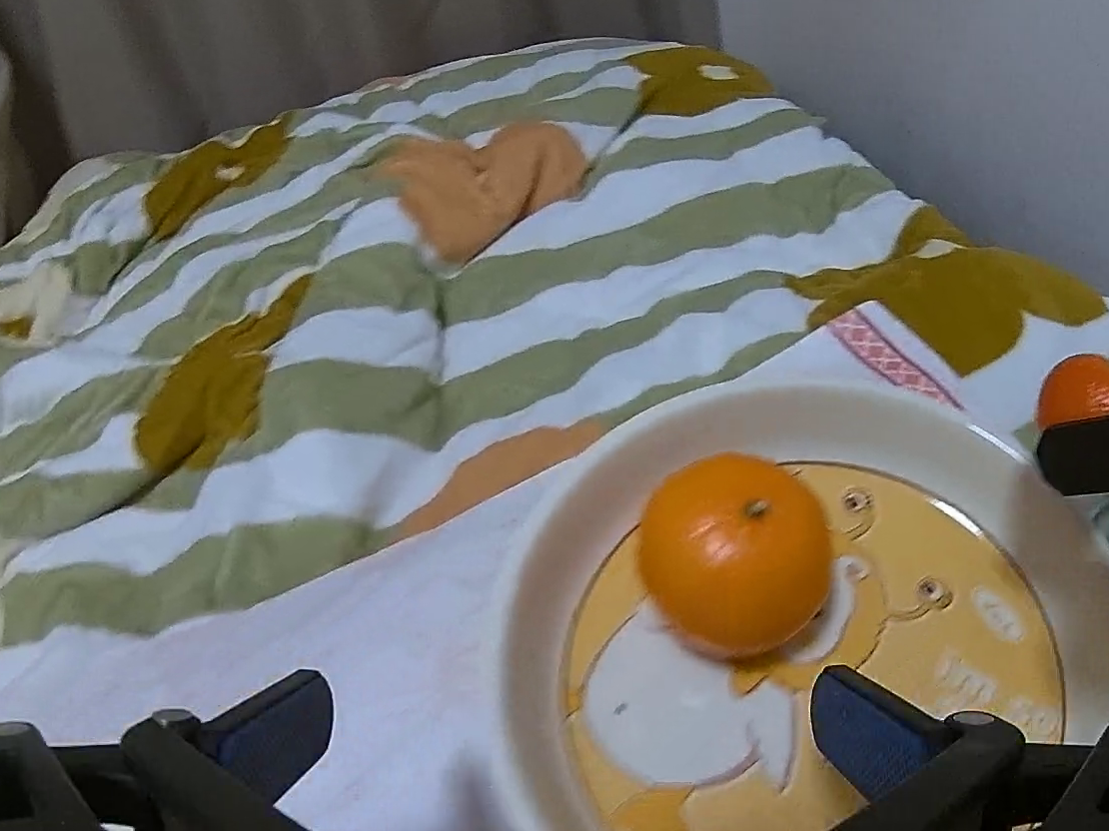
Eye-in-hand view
Q1. To drag a selection box from the center of the big orange at (734, 552) to the center of the small orange at (1089, 391) in top-origin pixel coordinates, would the y displacement be negative or positive?
A) positive B) negative
A1. B)

Q2. Exchanging the small orange at (1089, 391) with the big orange at (734, 552), does the big orange at (734, 552) travel toward the image's left or right side?
A) right B) left
A2. A)

Q3. Which way should the gripper drift, left or right, to bump into the big orange at (734, 552)?
A) right B) left
A3. A)

